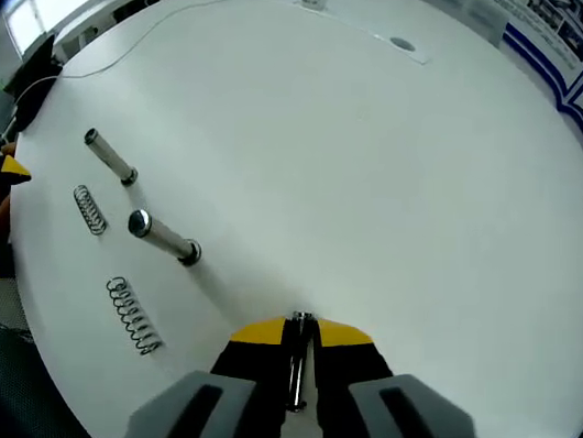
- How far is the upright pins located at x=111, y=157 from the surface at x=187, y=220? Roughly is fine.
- 3 inches
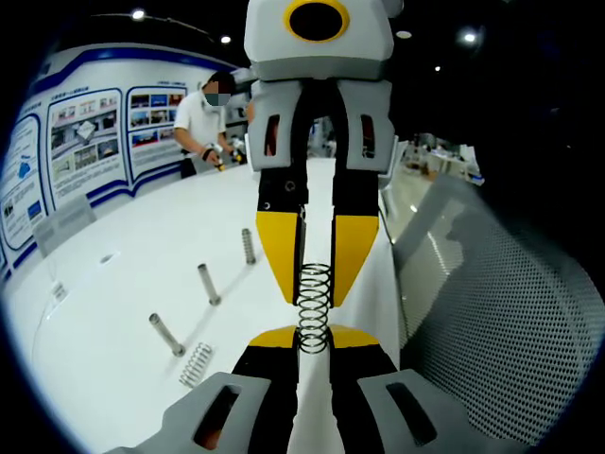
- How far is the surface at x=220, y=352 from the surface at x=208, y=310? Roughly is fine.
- 3 inches
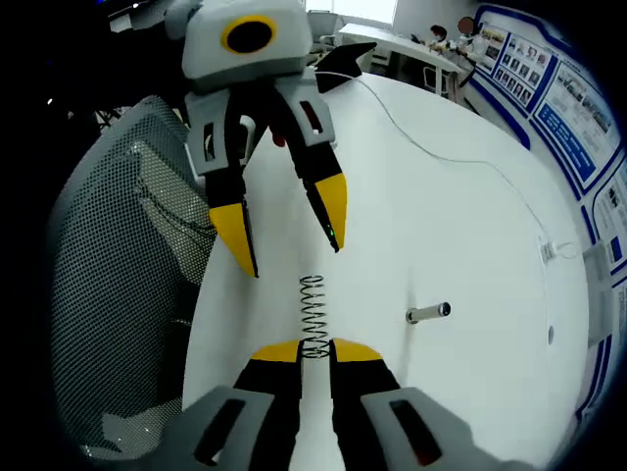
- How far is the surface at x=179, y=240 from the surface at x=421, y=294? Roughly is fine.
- 11 inches
